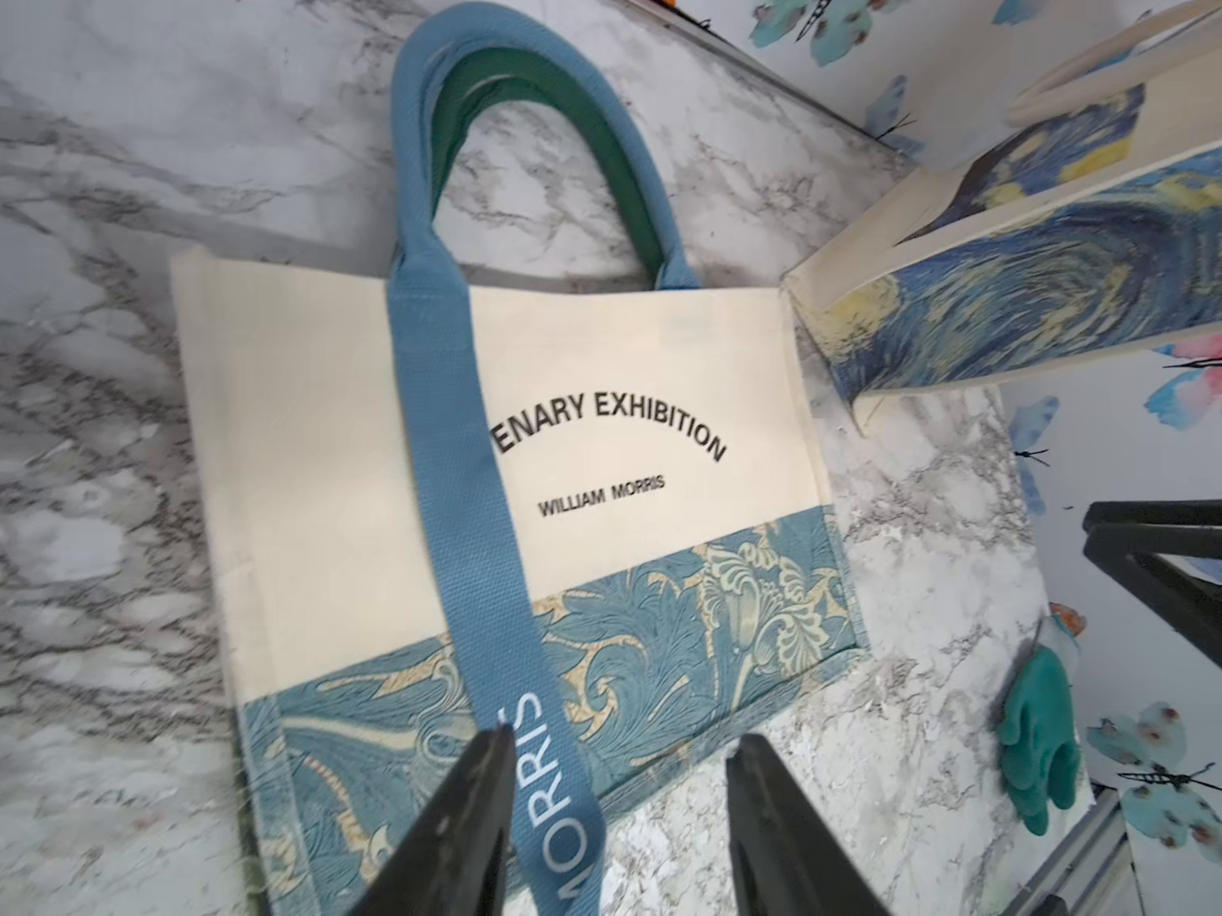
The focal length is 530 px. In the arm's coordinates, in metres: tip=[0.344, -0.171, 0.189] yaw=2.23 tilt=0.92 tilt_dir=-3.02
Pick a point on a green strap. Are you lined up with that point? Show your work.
Green strap: at (494, 77)
Spot straight below the gripper: (411, 679)
Gap right in the image ≈ 0.014 m
Gap up in the image ≈ 0.294 m
Image right, in the arm's axes = (cos(yaw), sin(yaw)) = (cos(2.23), sin(2.23)) = (-0.612, 0.790)
Image up, in the arm's axes = (-sin(yaw), cos(yaw)) = (-0.790, -0.612)
Move = gap right × image right + gap up × image up = 0.014 × (-0.612, 0.790) + 0.294 × (-0.790, -0.612) = (-0.241, -0.169) m
Target = tip + move = (0.344, -0.171) + (-0.241, -0.169) = (0.103, -0.340) m
Distance to move = √((-0.241)² + (-0.169)²) = 0.294 m
Lined up (within 0.02 m)? 0.294 ≥ 0.02, so no
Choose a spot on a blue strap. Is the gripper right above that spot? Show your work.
Blue strap: at (462, 500)
Spot straight below the gripper: (411, 679)
Gap right in the image ≈ 0.013 m
Gap up in the image ≈ 0.069 m
Image right, in the arm's axes = (cos(yaw), sin(yaw)) = (cos(2.23), sin(2.23)) = (-0.612, 0.790)
Image up, in the arm's axes = (-sin(yaw), cos(yaw)) = (-0.790, -0.612)
Move = gap right × image right + gap up × image up = 0.013 × (-0.612, 0.790) + 0.069 × (-0.790, -0.612) = (-0.062, -0.032) m
Target = tip + move = (0.344, -0.171) + (-0.062, -0.032) = (0.282, -0.203) m
Distance to move = √((-0.062)² + (-0.032)²) = 0.070 m
Lined up (within 0.02 m)? 0.070 ≥ 0.02, so no
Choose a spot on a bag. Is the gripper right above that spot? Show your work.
Bag: at (462, 451)
Spot straight below the gripper: (411, 679)
Gap right in the image ≈ 0.011 m
Gap up in the image ≈ 0.089 m
Image right, in the arm's axes = (cos(yaw), sin(yaw)) = (cos(2.23), sin(2.23)) = (-0.612, 0.790)
Image up, in the arm's axes = (-sin(yaw), cos(yaw)) = (-0.790, -0.612)
Move = gap right × image right + gap up × image up = 0.011 × (-0.612, 0.790) + 0.089 × (-0.790, -0.612) = (-0.077, -0.046) m
Target = tip + move = (0.344, -0.171) + (-0.077, -0.046) = (0.267, -0.217) m
Distance to move = √((-0.077)² + (-0.046)²) = 0.090 m
Lined up (within 0.02 m)? 0.090 ≥ 0.02, so no
